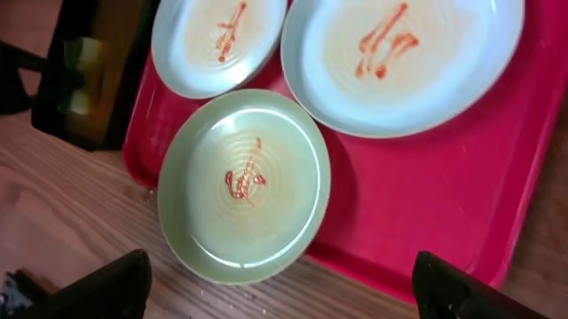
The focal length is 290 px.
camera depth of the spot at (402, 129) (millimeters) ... 228
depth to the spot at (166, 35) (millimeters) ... 359
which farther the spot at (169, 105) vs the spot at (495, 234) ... spot at (169, 105)
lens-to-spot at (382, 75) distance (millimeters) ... 249
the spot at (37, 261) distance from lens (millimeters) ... 441
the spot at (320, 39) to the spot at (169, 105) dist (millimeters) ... 201
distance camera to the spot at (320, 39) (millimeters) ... 277
